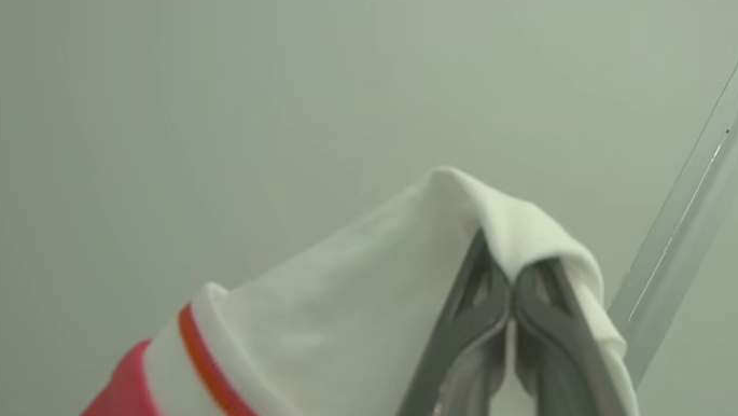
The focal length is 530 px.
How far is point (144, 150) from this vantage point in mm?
470

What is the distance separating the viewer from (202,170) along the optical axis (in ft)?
1.557

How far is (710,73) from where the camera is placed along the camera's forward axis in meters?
0.514

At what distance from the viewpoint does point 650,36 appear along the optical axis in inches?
20.06

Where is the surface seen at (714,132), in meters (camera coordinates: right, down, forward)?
(0.378, -0.085, 0.514)

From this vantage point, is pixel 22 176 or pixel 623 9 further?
pixel 623 9

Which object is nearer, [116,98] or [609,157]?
[116,98]

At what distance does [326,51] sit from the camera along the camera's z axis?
1.590 ft

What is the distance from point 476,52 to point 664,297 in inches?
12.81

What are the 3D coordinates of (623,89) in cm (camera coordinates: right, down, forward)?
(26.4, -12.5, 51.0)

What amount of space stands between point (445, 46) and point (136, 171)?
0.930 ft

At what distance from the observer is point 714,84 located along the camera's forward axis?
0.515 metres

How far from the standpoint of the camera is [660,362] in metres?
0.510

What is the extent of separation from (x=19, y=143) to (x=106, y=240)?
0.313 feet

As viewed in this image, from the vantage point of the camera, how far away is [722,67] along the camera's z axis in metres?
0.514

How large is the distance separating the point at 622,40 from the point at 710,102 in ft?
0.417
